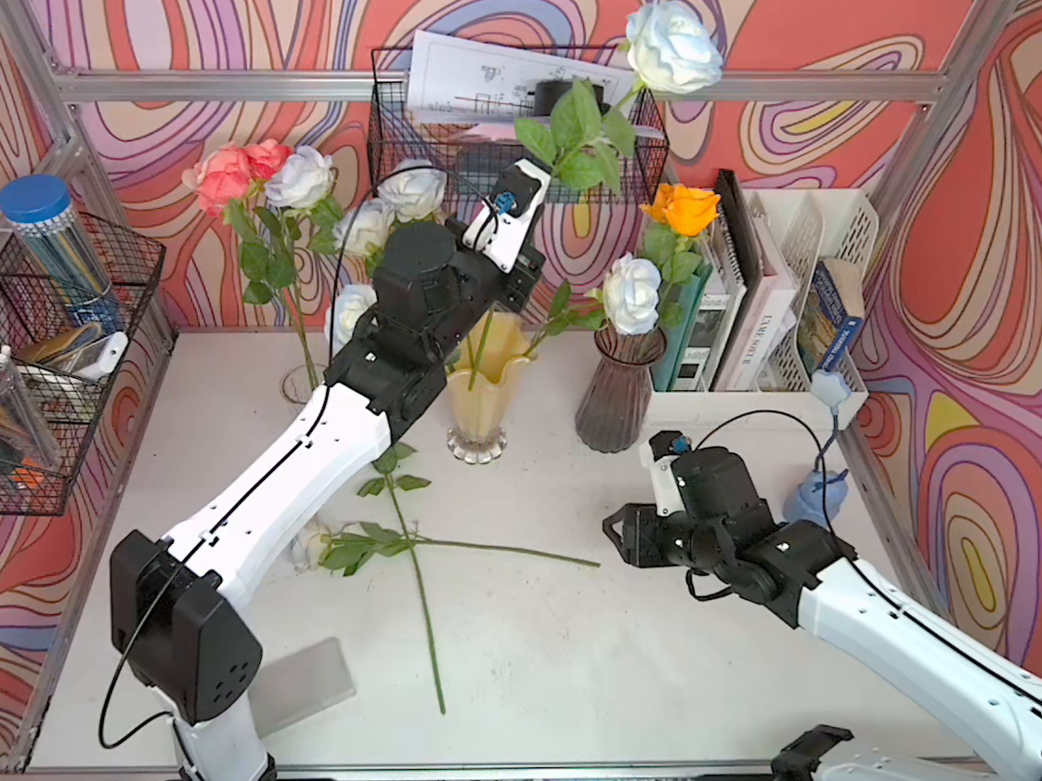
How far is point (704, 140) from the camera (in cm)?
100.9
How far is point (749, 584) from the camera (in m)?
0.58
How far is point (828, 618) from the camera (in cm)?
53.8
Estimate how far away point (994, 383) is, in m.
0.85
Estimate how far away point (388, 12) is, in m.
0.87
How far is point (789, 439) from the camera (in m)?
0.69
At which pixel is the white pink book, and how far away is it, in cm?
(776, 301), 92.4 cm
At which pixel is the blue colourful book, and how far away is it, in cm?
(830, 323), 101.7 cm
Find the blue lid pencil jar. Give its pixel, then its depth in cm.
(39, 211), 70.6 cm
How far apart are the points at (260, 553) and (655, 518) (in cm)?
43.9
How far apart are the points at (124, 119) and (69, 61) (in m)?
0.09
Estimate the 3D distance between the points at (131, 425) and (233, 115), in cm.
53.7
